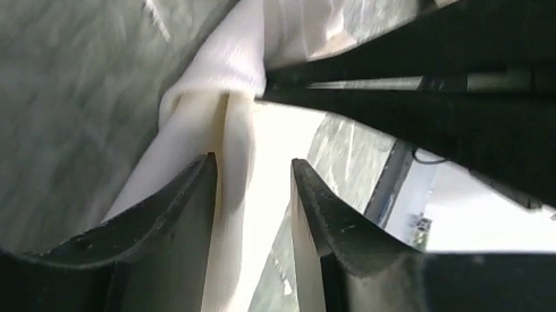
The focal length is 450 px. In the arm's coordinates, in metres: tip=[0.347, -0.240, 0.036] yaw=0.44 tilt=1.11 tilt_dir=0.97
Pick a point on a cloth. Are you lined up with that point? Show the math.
Cloth: at (287, 20)
Spot straight below the gripper: (240, 163)
Error right in the image ≈ 0.032 m
Error up in the image ≈ 0.042 m
Image right, in the arm's axes = (cos(yaw), sin(yaw)) = (cos(0.44), sin(0.44)) = (0.905, 0.426)
Image up, in the arm's axes = (-sin(yaw), cos(yaw)) = (-0.426, 0.905)
Move = error right * image right + error up * image up = 0.032 * (0.905, 0.426) + 0.042 * (-0.426, 0.905) = (0.011, 0.052) m
New position = tip + move = (0.347, -0.240) + (0.011, 0.052) = (0.358, -0.188) m
Distance to move = sqrt(0.011^2 + 0.052^2) = 0.053 m
Lined up (within 0.02 m)? 0.053 >= 0.02, so no
